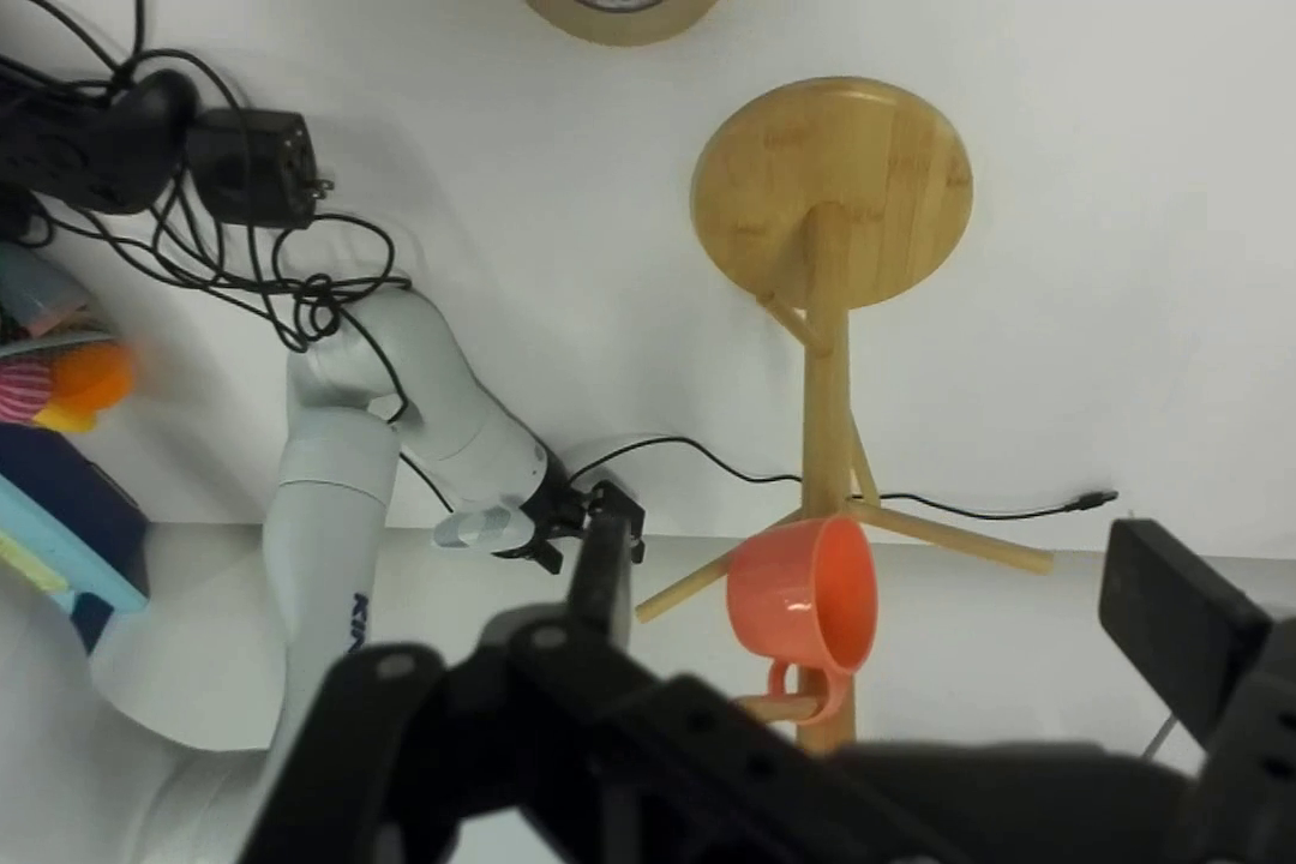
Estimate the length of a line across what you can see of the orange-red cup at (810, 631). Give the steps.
Actual size ≈ 7.1 cm
Edges: (786, 526), (830, 715)
Apparent size = √((830 - 786)² + (715 - 526)²) = 194 px
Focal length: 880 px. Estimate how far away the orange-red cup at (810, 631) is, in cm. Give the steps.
Distance = focal length · actual size / apparent size = 880 · 7.1 / 194 = 32.2 cm
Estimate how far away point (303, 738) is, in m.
0.096
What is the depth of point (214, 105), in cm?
51.5
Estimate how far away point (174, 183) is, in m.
0.559
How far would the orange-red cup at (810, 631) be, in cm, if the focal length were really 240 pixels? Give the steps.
Distance = focal length · actual size / apparent size = 240 · 7.1 / 194 = 8.8 cm
